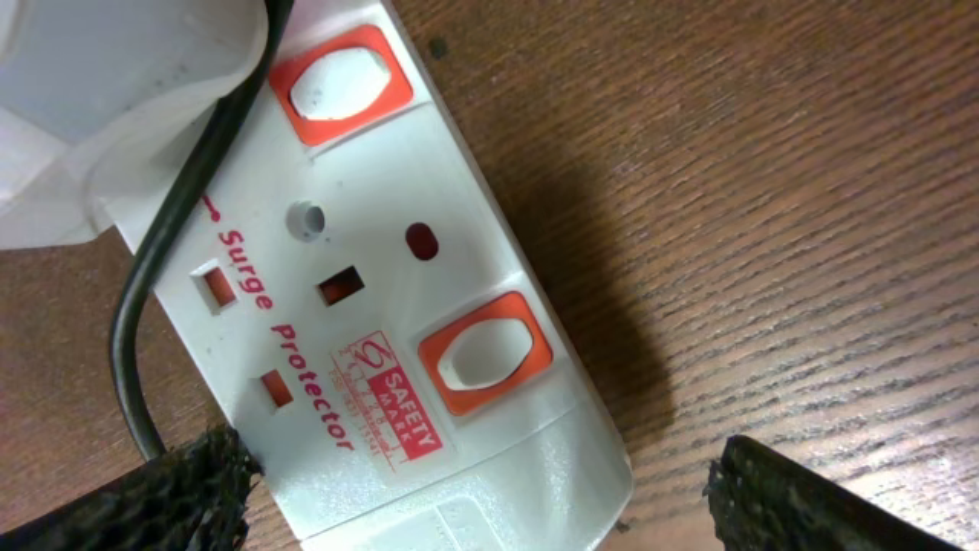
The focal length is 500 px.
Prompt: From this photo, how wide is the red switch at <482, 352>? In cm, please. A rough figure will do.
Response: 2 cm

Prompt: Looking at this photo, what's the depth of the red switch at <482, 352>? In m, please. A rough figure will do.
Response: 0.09 m

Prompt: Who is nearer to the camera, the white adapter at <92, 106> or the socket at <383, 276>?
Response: the white adapter

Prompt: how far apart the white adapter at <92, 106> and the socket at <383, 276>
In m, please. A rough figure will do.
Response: 0.05 m

